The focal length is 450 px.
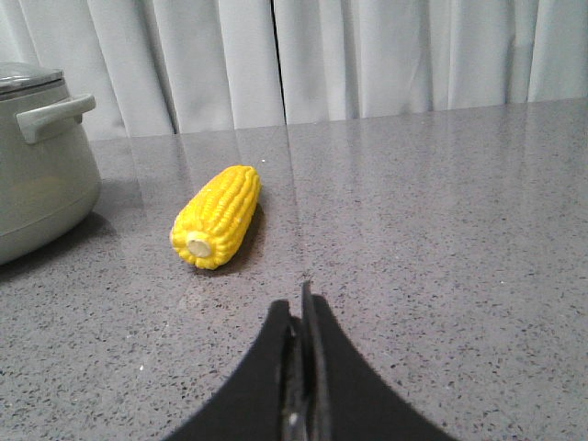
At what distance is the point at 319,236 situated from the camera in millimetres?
372

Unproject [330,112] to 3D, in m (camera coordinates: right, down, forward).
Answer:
(0.066, -0.164, 0.763)

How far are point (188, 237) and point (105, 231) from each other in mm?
153

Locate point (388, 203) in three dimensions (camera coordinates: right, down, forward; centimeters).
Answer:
(9.0, -0.6, 42.0)

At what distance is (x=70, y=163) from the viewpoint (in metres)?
0.399

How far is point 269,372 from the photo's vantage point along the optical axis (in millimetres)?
79

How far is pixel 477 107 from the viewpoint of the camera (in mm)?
733

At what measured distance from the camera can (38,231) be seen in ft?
1.222

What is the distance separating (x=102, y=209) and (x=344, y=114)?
0.430 metres

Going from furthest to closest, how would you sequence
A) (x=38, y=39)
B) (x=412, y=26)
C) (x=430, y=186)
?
(x=38, y=39)
(x=412, y=26)
(x=430, y=186)

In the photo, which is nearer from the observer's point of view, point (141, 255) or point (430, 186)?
point (141, 255)

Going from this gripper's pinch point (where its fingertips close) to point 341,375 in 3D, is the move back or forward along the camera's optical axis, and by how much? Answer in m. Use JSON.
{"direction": "back", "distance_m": 0.038}

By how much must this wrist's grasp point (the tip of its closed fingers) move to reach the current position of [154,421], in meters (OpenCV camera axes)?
(-0.067, 0.068, 0.099)

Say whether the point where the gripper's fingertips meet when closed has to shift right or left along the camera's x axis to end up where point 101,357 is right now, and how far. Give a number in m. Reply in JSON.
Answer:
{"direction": "left", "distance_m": 0.112}

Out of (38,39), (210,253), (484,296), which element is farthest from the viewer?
(38,39)

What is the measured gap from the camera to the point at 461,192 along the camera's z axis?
1.388ft

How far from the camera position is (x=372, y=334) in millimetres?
253

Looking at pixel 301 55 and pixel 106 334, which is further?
pixel 301 55

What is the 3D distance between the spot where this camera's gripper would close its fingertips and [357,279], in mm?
195

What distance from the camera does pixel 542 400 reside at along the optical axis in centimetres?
20.1

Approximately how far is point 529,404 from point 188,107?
0.694m

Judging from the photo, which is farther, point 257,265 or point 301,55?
point 301,55

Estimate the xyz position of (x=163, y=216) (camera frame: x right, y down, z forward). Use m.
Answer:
(-0.127, 0.006, 0.451)

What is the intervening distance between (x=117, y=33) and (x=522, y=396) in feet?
2.436

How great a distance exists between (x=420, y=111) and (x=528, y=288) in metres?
0.516

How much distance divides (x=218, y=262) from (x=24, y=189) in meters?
0.169

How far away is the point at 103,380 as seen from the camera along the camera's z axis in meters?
0.244
